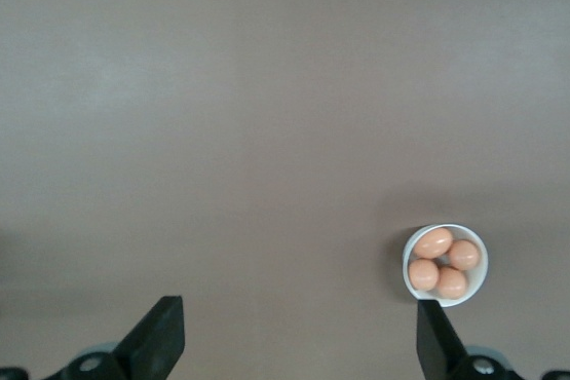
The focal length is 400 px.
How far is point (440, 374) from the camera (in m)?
0.117
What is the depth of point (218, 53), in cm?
53.1
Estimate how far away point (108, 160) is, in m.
0.533
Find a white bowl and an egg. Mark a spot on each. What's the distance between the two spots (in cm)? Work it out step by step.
White bowl: pixel (477, 274), depth ≈ 55.8 cm
Egg: pixel (422, 269), depth ≈ 53.8 cm
Gap in the image plane ≈ 8.3 cm
Depth gap = 55.8 - 53.8 = 2.0 cm
Total distance = √(gap in the image plane² + depth gap²) = √(8.3² + 2.0²) = 8.5 cm
